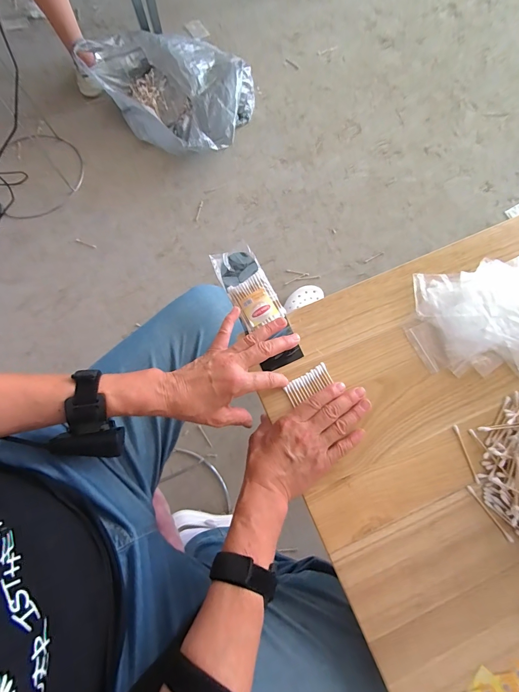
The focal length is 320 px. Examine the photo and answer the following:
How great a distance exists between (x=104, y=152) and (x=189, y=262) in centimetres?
54.7

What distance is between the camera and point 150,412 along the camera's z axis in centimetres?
34.6

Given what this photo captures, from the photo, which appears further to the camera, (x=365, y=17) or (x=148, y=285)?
(x=365, y=17)

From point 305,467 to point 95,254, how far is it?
1.006m

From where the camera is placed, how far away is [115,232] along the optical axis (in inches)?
42.28

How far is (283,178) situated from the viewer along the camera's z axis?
1.126m

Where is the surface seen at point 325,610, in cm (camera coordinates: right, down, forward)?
(8.6, 34.7, 42.2)

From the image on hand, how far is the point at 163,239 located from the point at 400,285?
2.748 feet

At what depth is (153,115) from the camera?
106.6cm

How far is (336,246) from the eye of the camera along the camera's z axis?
106.5cm

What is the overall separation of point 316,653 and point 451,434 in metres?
0.303

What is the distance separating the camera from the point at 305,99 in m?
1.214

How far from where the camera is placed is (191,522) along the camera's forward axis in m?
0.755

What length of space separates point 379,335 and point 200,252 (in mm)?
758

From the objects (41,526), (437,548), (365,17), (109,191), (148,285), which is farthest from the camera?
(365,17)

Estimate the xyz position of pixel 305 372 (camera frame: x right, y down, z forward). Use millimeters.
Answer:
(62, 35, 433)

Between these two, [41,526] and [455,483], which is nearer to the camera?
[41,526]

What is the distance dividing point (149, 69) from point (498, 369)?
4.636 ft

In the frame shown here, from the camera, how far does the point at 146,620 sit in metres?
0.329

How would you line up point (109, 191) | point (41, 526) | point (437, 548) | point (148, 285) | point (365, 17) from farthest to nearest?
point (365, 17)
point (109, 191)
point (148, 285)
point (437, 548)
point (41, 526)

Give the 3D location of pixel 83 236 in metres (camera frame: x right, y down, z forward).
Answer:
(-0.583, -0.363, 1.065)

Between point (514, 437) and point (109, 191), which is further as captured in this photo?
point (109, 191)

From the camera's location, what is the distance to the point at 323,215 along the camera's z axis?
1090mm
